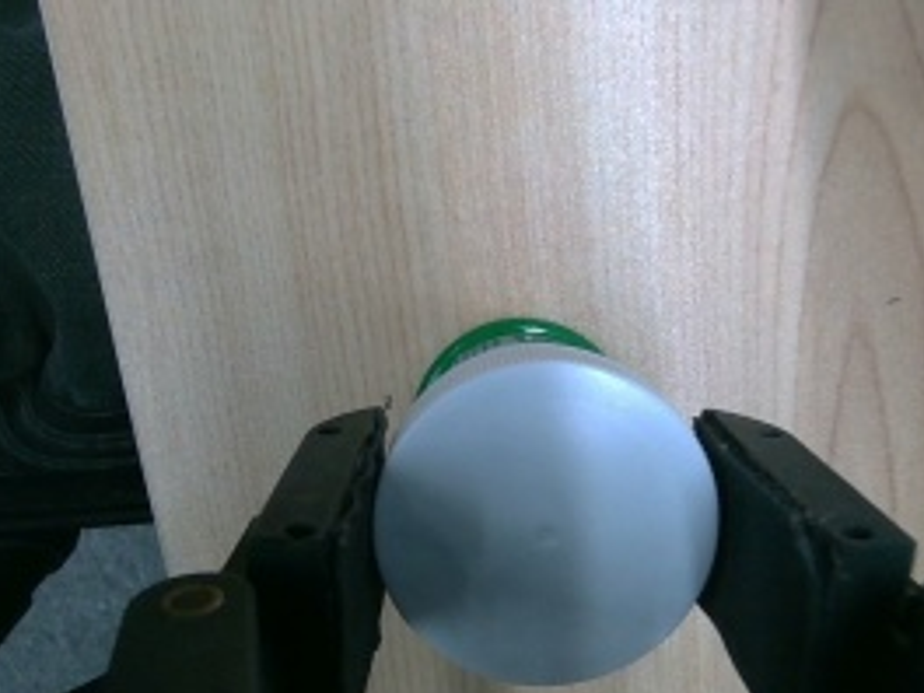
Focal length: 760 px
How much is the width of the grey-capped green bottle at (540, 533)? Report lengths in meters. Maybe 0.038 m.
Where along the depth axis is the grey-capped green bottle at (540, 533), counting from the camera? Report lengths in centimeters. Estimated at 8.2 cm.
